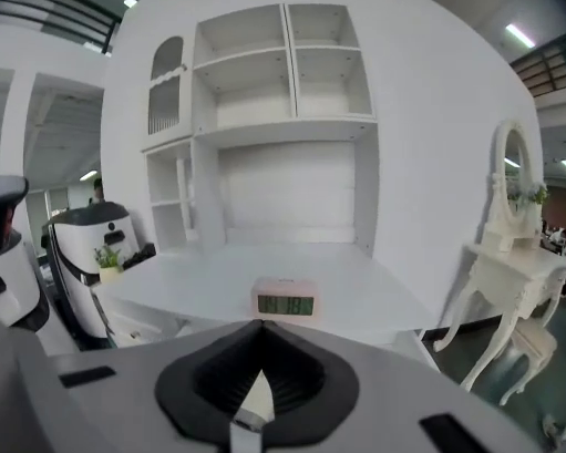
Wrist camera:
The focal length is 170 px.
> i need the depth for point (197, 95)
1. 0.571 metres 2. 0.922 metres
1
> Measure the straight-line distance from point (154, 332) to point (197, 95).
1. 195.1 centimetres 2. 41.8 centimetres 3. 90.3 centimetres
3
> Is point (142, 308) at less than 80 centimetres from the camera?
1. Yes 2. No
1
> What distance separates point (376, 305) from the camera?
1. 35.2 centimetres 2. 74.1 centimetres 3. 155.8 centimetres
1
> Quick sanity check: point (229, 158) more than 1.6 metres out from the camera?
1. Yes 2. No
2
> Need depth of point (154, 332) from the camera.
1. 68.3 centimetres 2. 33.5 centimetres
2
